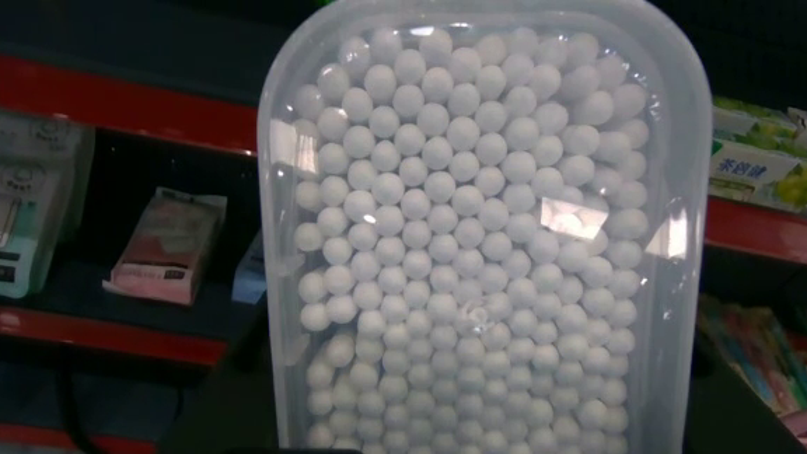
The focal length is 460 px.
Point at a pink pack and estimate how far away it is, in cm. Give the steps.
Position in the image: (159, 271)
Opposite edges: (135, 231), (207, 259)
Size in the image = √((207 − 135)² + (259 − 231)²) = 77 px
Actual size ≈ 12.1 cm
Distance = focal length × actual size / size in the image = 460 × 12.1 / 77 = 72.3 cm
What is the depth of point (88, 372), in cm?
93.5
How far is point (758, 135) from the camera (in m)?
0.384
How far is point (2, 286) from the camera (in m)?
0.630
